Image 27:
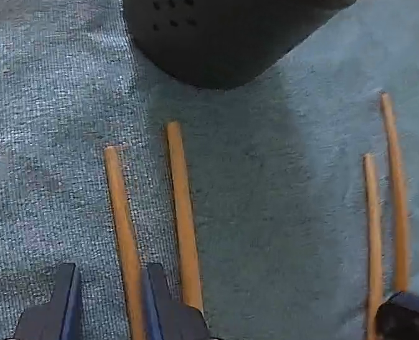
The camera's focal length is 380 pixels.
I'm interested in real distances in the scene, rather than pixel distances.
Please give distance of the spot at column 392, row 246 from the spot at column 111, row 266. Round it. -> 15 centimeters
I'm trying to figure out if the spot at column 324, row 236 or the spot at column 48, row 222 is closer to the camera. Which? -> the spot at column 48, row 222
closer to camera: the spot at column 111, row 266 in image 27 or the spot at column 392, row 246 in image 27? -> the spot at column 111, row 266 in image 27
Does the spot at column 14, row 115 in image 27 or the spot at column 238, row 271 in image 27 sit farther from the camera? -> the spot at column 238, row 271 in image 27
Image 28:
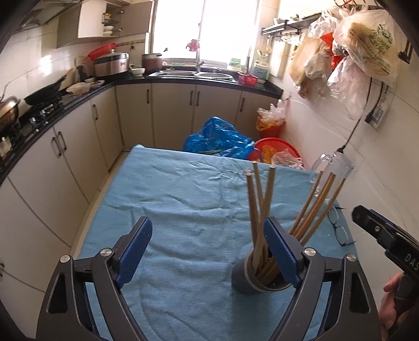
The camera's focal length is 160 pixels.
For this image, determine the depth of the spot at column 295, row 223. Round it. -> 20 centimeters
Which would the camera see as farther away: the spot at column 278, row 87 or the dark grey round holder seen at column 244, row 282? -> the spot at column 278, row 87
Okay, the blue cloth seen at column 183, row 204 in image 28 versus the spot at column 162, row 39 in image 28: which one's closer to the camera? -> the blue cloth seen at column 183, row 204 in image 28
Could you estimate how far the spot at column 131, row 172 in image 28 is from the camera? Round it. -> 40 centimeters
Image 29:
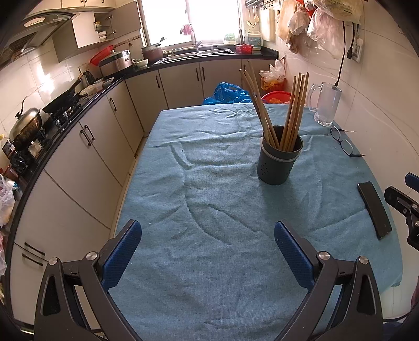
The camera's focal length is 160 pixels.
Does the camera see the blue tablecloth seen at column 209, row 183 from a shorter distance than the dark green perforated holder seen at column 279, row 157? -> no
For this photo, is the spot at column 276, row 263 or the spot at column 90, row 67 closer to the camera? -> the spot at column 276, row 263
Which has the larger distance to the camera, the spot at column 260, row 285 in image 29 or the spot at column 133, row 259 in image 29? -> the spot at column 133, row 259 in image 29
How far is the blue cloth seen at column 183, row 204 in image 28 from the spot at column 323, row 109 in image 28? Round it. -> 83 centimeters
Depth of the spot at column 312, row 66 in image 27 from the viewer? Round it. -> 20 centimeters
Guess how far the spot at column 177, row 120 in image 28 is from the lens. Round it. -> 133 centimeters
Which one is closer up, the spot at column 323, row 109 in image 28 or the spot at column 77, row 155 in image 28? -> the spot at column 323, row 109 in image 28
